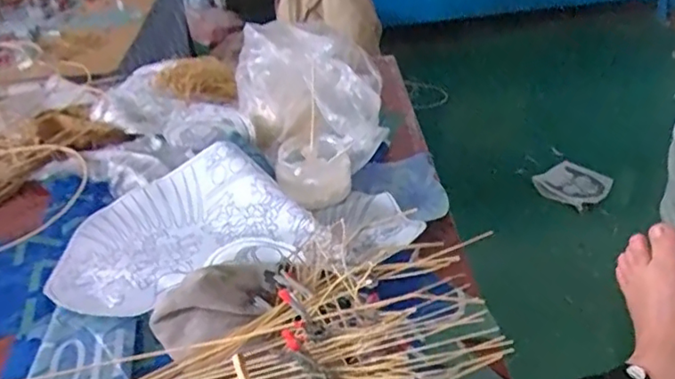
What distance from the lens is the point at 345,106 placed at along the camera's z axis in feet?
3.205

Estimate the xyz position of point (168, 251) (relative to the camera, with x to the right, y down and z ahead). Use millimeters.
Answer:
(-229, 84, 813)

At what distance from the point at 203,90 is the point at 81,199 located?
32.7cm

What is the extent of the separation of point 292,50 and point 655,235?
1.975 feet

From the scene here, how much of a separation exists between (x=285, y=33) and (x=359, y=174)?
0.863ft

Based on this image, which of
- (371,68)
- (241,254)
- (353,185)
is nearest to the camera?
(241,254)

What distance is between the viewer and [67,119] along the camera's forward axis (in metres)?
1.076

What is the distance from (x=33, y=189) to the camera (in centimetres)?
102.9

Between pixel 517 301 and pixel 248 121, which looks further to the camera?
pixel 517 301

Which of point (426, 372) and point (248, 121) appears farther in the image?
point (248, 121)

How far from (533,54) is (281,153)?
179.6 cm

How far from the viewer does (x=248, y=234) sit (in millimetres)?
798

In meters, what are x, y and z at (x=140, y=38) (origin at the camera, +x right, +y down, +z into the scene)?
(-0.583, -0.446, 1.772)

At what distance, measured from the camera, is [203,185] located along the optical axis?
877 mm

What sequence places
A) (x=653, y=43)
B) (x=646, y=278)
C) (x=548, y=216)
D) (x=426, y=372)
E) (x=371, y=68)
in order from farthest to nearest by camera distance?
(x=653, y=43)
(x=548, y=216)
(x=371, y=68)
(x=646, y=278)
(x=426, y=372)

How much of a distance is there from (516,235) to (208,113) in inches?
52.03

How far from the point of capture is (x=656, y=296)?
0.625 metres

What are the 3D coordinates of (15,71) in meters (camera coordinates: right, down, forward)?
(-0.791, -0.290, 1.472)

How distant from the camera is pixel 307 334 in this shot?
0.620 meters

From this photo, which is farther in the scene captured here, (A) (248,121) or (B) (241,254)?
(A) (248,121)

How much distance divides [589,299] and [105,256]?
5.334 ft

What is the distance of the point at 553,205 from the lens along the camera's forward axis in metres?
1.944

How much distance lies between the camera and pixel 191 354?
0.624 meters
